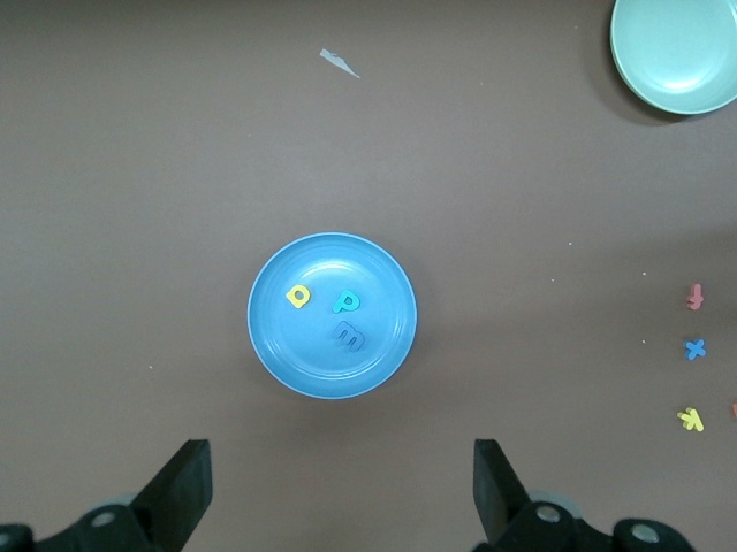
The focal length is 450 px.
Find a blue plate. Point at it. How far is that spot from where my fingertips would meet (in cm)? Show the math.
Where the fingertips would meet: at (344, 449), depth ≈ 16.4 cm
Blue plate: at (331, 304), depth ≈ 54.1 cm
Ahead = object depth − fingertip depth = 54.1 − 16.4 = 37.7 cm
Right of the fingertips ≈ -3.9 cm
Down from the fingertips ≈ -3.4 cm
Straight-line distance = √(ahead² + right² + down²) = √(37.7² + (-3.9)² + (-3.4)²) = 38.1 cm
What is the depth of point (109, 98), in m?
0.514
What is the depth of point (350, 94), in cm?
53.1
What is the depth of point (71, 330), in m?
0.530
